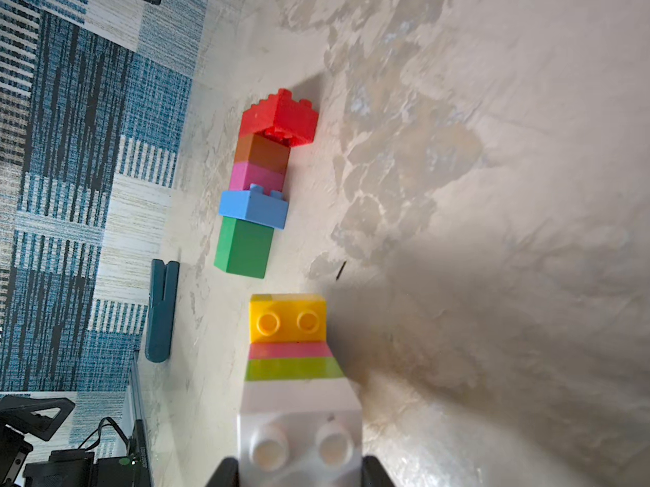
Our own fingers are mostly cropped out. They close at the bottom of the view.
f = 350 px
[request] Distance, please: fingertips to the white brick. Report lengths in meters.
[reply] The white brick is 0.009 meters away.
